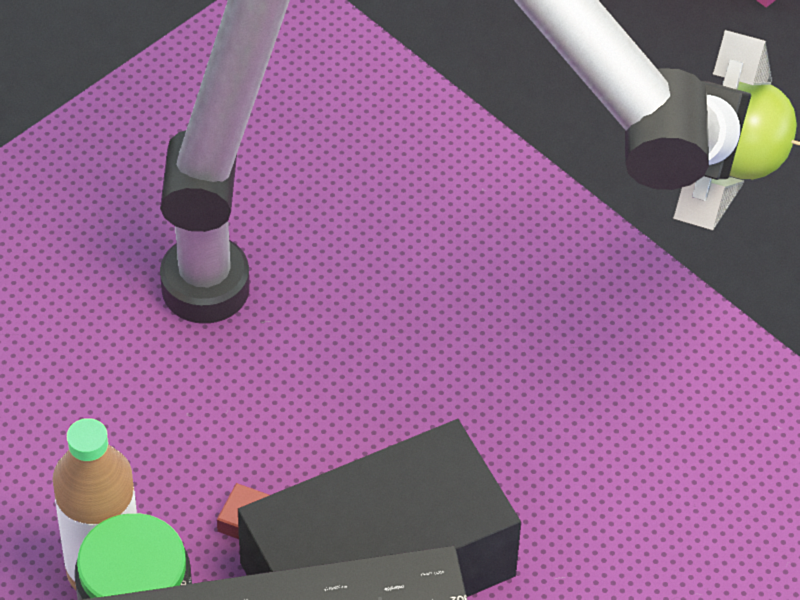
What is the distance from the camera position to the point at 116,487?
2.168 metres

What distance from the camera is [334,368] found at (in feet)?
7.927

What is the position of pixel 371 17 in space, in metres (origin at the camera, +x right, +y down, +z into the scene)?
(-0.038, -0.380, 3.777)

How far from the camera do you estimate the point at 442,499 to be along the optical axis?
223.8cm

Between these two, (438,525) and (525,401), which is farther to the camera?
(525,401)

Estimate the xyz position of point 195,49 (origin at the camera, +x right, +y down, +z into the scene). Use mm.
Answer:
(-191, -234, 2628)

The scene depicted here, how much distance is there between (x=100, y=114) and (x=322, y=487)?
1.676ft

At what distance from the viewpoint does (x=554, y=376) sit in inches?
95.09

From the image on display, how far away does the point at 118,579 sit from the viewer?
84.08 inches

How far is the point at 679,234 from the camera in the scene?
3.568 metres

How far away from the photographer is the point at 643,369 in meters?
2.421

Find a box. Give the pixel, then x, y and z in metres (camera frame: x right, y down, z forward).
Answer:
[390,512], at (-0.008, 0.169, 2.230)

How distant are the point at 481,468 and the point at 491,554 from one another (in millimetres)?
69

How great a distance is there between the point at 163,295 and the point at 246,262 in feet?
0.256

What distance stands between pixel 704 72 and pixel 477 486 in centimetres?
158.9

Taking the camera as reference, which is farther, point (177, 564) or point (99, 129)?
point (99, 129)

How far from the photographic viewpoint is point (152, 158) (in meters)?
2.550

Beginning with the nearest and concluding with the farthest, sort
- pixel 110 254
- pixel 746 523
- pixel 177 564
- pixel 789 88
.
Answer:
pixel 177 564 < pixel 746 523 < pixel 110 254 < pixel 789 88
